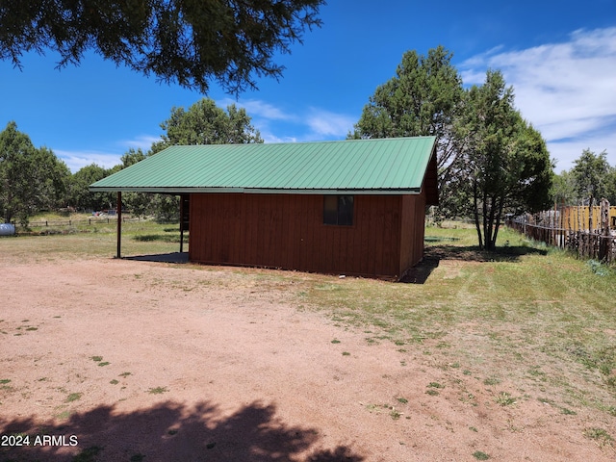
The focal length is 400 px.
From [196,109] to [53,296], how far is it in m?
28.2

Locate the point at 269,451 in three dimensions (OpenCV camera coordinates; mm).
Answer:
(-294, 1710, 3104)

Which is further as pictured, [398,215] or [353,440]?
[398,215]

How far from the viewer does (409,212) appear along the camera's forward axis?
13.9 metres

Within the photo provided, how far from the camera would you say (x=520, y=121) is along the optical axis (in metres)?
25.1

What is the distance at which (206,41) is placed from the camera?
3422 millimetres

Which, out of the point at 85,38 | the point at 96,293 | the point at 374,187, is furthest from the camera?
the point at 374,187

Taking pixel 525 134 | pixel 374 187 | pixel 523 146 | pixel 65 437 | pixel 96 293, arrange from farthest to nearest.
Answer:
pixel 525 134 → pixel 523 146 → pixel 374 187 → pixel 96 293 → pixel 65 437

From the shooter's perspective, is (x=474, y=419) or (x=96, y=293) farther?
(x=96, y=293)

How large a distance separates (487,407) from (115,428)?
3.37 meters

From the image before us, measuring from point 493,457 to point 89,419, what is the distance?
11.0 ft

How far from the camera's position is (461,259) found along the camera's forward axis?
1834cm

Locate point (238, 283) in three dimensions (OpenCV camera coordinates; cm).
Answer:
(-188, 141, 1079)

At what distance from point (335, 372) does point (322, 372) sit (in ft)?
0.49

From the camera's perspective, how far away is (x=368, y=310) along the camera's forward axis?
25.8ft

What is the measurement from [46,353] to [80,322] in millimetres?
1526

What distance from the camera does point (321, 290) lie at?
1008 cm

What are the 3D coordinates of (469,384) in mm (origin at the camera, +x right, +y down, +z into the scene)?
(1767, 1683, 4395)

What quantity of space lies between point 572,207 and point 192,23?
20375 mm

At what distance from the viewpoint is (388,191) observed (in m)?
11.2

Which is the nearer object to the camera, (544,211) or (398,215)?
(398,215)

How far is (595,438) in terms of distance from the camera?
133 inches

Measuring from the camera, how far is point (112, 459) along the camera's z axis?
2.92 m
